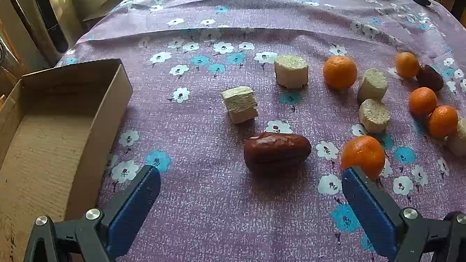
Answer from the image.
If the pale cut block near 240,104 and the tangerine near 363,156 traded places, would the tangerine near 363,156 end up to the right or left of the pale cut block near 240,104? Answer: left
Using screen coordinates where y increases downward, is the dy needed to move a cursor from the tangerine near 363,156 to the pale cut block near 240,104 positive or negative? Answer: negative
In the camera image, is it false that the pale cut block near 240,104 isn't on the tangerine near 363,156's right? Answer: no
